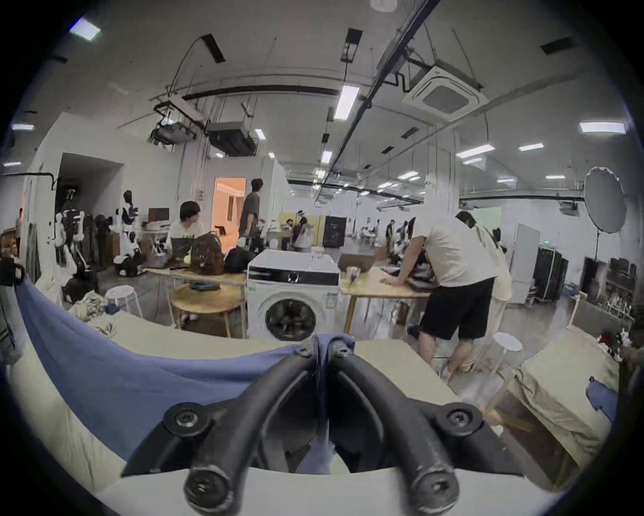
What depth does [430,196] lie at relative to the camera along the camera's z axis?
18.011 ft

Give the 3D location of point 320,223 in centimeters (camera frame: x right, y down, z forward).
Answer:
(-6.0, -135.6, 739.6)

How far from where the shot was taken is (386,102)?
4325 mm

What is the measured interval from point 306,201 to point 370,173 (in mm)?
3102

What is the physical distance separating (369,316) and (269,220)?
15.439 feet

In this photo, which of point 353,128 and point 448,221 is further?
point 353,128

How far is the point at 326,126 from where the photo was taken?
6.40 metres

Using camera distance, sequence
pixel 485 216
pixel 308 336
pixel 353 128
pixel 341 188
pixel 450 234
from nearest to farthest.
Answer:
pixel 450 234 < pixel 308 336 < pixel 485 216 < pixel 353 128 < pixel 341 188

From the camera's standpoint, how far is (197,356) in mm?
622

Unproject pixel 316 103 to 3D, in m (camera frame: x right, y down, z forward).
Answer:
(-0.181, -5.010, 4.895)

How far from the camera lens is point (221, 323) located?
1.85 m

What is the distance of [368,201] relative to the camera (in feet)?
25.64

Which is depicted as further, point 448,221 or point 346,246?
point 346,246

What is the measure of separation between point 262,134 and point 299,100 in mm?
2407

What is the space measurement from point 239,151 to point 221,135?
3.481 feet

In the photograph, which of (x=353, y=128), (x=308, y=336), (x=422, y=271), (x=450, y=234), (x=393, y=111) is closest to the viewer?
(x=450, y=234)

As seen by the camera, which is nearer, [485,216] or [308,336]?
[308,336]

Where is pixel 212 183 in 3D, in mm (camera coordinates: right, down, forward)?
(-3593, -2432, 5297)

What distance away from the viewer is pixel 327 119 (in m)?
5.89

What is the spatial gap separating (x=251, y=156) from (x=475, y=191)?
952.6 centimetres

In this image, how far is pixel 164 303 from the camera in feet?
6.38

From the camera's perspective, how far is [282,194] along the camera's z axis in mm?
7149

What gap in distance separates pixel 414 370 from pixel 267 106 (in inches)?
288.14
